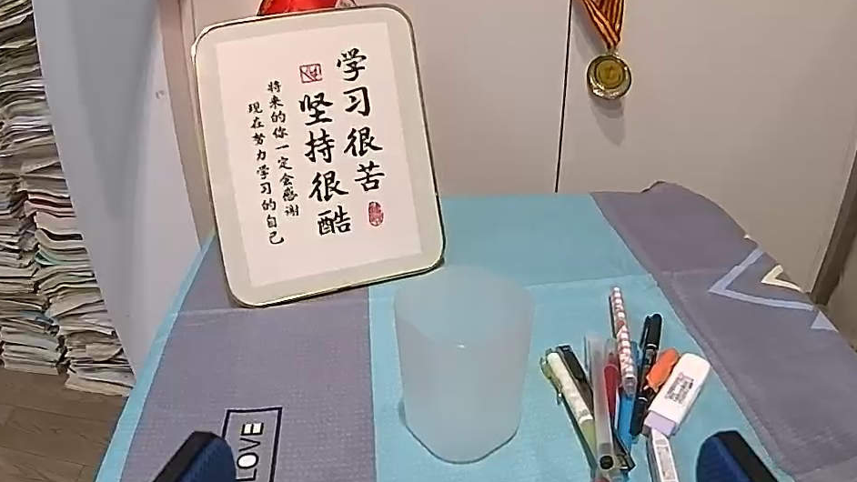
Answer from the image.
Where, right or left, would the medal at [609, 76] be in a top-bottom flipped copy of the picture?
right
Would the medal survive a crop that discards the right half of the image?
no
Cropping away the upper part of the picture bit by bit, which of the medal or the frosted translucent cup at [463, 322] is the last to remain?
the frosted translucent cup
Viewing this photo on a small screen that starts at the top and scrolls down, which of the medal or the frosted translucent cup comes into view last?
the frosted translucent cup
